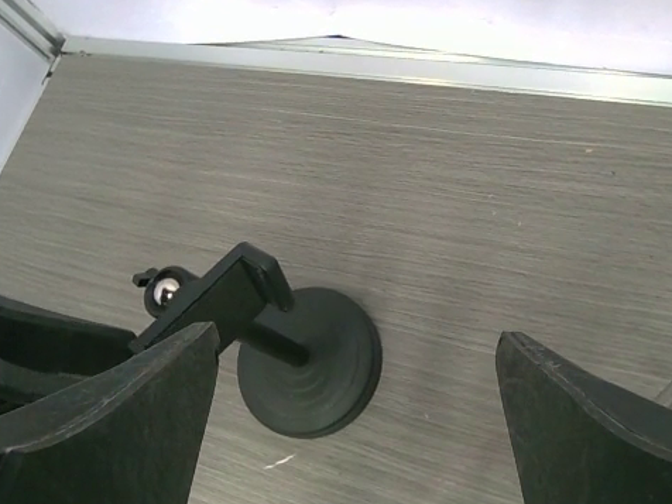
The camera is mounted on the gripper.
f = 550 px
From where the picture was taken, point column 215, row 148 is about 525 mm away.
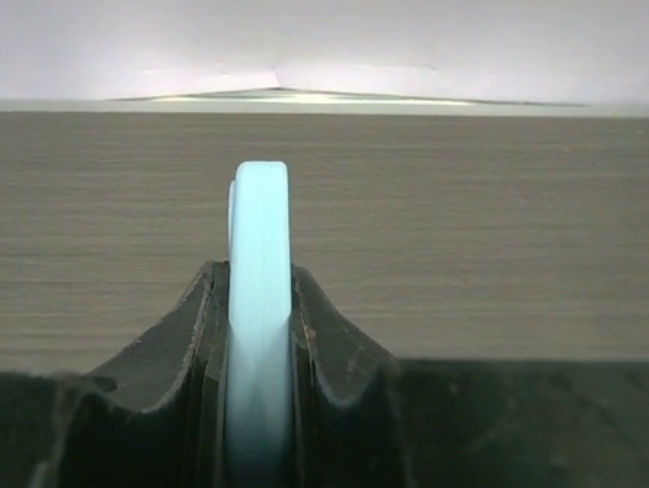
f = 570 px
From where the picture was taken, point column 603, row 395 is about 36 mm away.
